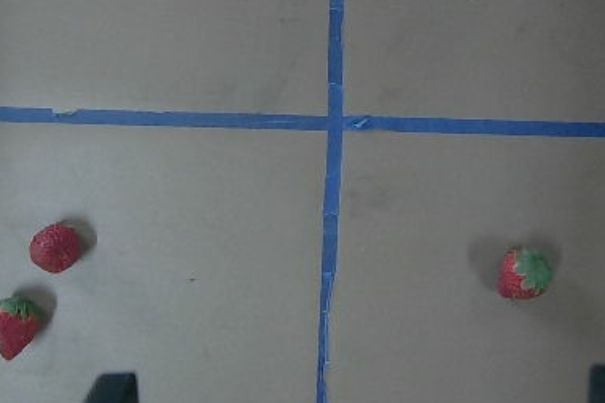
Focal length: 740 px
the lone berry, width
1.4 inches
